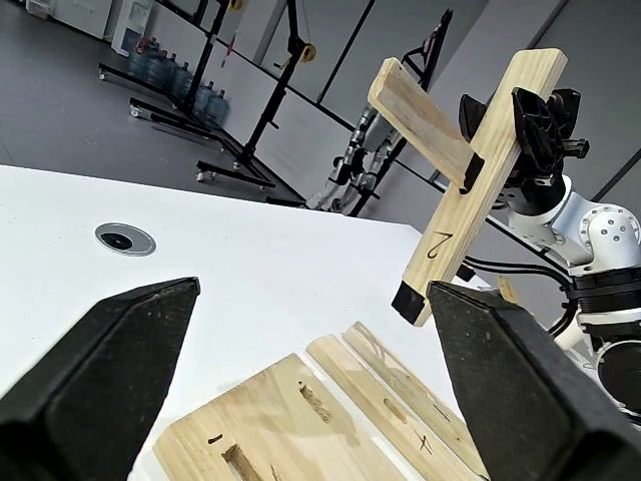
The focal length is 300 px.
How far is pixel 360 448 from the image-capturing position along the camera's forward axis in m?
0.256

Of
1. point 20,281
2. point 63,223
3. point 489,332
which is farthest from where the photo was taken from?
point 63,223

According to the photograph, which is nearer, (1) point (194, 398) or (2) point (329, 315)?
(1) point (194, 398)

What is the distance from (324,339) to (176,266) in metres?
0.192

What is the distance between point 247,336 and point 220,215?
256 mm

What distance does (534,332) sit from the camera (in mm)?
62

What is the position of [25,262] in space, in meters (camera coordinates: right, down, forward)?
(-0.249, -0.001, 0.255)

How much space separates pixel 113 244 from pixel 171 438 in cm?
23.0

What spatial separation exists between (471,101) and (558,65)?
0.068 metres

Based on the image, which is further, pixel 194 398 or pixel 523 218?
pixel 523 218

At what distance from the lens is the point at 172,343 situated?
83mm

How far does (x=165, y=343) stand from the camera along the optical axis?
0.259 ft

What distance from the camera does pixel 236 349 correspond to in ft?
0.998

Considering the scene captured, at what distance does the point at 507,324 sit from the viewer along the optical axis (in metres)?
0.064

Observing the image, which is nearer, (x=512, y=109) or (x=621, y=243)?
(x=512, y=109)

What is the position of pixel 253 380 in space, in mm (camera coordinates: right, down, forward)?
(-55, 97, 251)

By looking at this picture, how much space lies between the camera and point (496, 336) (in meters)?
0.064

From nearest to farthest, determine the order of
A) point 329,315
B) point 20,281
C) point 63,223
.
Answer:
1. point 20,281
2. point 63,223
3. point 329,315

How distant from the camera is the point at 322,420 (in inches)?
10.11

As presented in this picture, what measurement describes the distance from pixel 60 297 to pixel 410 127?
303mm

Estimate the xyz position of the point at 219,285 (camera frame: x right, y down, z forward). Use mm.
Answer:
(-121, 27, 367)

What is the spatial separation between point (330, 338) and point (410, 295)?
0.450 ft

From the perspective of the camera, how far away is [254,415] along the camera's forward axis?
22.7 cm
